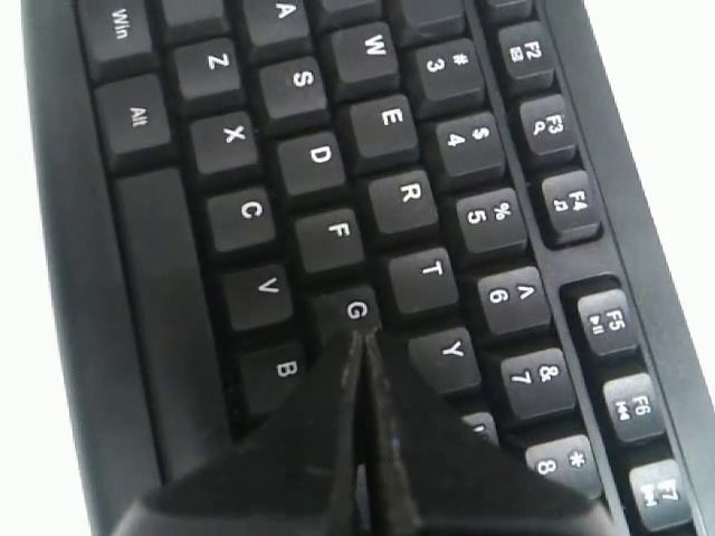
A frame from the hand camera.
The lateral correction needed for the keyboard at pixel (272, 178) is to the left.
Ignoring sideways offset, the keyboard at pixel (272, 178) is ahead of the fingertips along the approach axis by 0.028 m.
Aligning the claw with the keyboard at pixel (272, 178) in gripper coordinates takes 0.021 m to the left and 0.043 m up.
